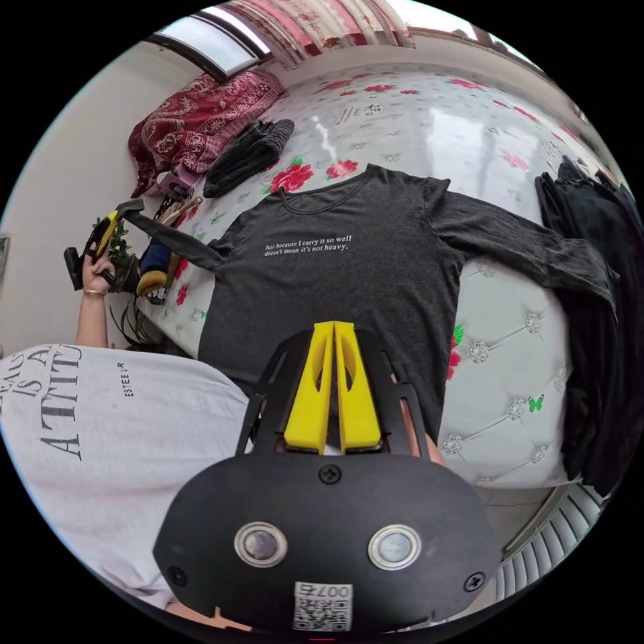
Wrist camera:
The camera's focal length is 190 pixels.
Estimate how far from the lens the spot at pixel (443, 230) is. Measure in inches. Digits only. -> 11.6
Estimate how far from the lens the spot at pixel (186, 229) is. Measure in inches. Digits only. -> 30.3
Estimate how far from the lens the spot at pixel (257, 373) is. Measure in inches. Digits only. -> 16.6
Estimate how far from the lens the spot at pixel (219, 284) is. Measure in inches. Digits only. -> 20.9
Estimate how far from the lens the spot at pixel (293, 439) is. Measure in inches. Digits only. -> 2.3
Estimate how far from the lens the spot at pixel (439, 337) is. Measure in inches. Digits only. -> 11.2
